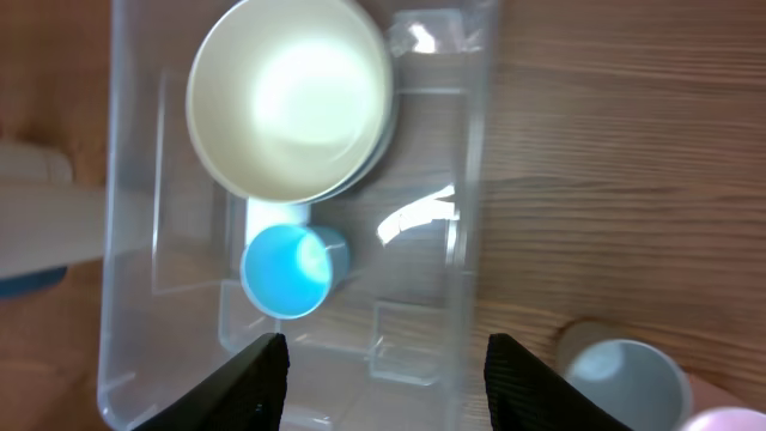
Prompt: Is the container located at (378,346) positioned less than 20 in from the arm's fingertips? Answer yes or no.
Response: Yes

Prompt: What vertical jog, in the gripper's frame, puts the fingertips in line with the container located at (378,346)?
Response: Down: 8.3 in

